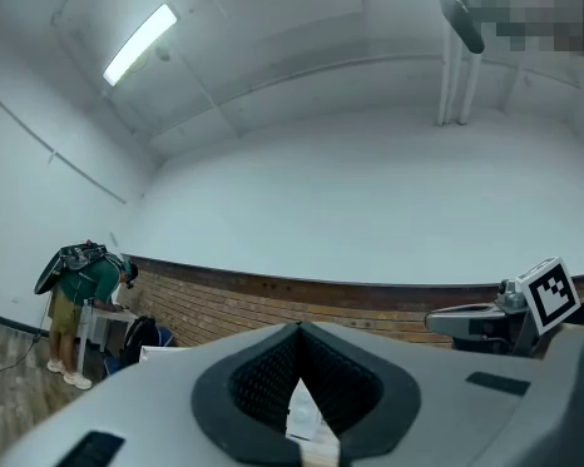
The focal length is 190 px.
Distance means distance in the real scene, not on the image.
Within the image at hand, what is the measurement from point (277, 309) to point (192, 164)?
2234 mm

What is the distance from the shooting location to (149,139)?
2428mm

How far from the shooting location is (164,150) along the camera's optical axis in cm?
261.6

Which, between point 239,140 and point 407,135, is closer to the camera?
point 407,135

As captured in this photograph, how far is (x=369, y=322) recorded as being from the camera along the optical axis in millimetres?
1026

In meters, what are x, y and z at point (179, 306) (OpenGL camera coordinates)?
(-1.049, -0.681, -1.556)

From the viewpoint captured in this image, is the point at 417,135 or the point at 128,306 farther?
the point at 128,306

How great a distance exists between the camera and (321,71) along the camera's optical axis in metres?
1.432

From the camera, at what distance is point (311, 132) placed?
1773 millimetres

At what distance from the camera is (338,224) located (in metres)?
1.233

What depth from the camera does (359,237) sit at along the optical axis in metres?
1.149

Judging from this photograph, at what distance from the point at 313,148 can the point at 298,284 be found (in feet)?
3.967

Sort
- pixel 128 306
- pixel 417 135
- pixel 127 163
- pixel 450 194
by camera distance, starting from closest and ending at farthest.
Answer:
1. pixel 450 194
2. pixel 417 135
3. pixel 128 306
4. pixel 127 163

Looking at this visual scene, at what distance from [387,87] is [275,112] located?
1205mm

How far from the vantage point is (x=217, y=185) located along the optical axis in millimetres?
1892

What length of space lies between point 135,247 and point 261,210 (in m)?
1.855

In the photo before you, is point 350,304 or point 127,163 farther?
point 127,163

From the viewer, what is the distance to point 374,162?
1357 mm

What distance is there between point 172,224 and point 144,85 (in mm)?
1904

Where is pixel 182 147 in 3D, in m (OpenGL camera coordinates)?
(-1.683, 1.332, -2.526)

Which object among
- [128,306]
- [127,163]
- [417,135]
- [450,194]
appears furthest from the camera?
[127,163]

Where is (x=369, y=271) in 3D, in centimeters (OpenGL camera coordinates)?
(44.6, -21.8, -103.9)

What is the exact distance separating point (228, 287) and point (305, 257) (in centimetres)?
71.5
